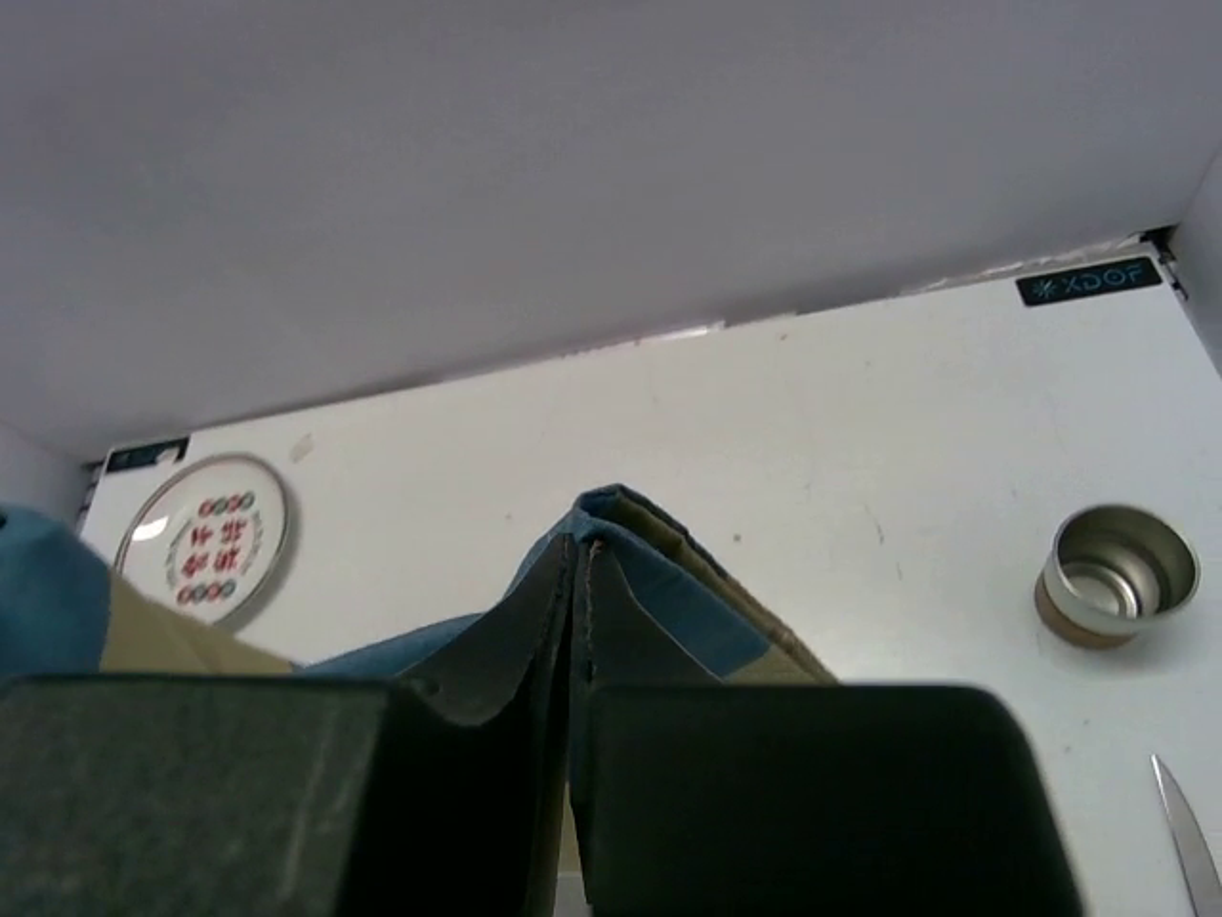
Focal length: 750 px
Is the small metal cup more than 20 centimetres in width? No.
